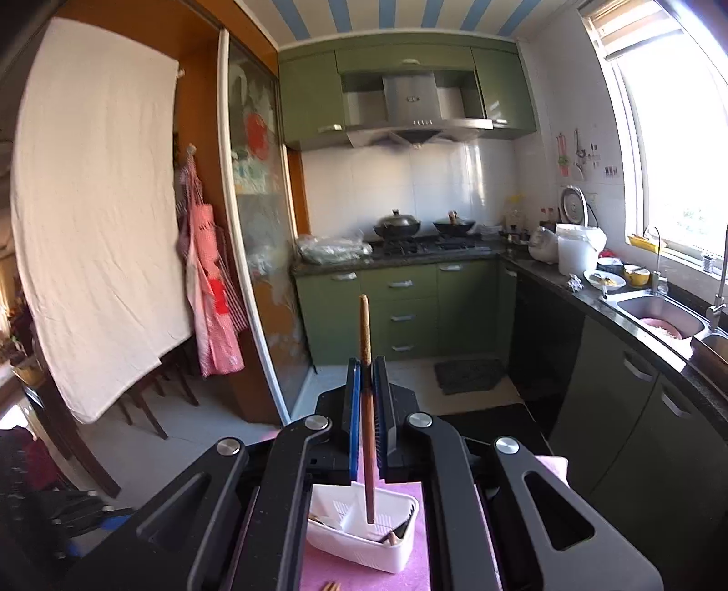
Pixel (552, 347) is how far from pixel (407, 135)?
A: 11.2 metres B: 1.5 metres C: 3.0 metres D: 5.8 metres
B
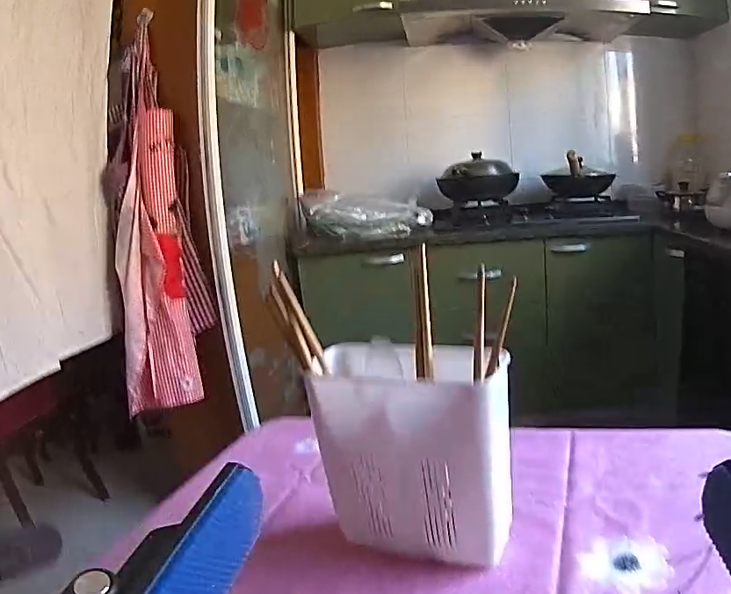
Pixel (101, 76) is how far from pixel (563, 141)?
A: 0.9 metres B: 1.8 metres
B
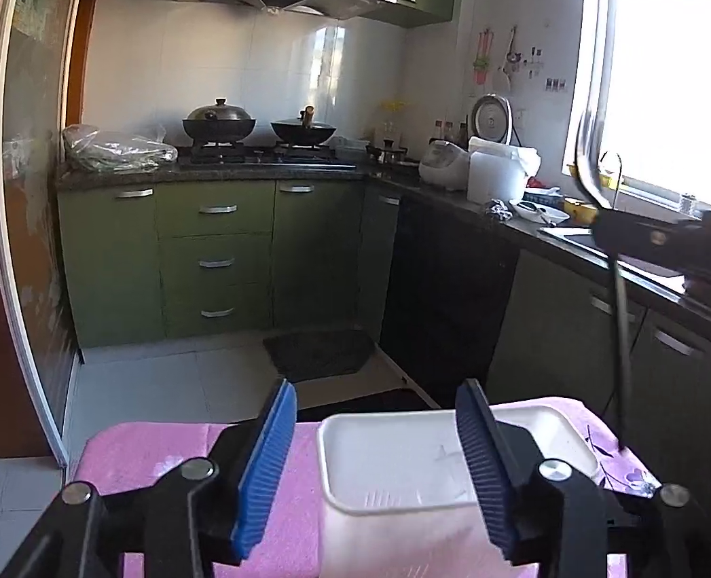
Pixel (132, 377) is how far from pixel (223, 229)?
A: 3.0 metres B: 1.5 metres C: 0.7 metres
C
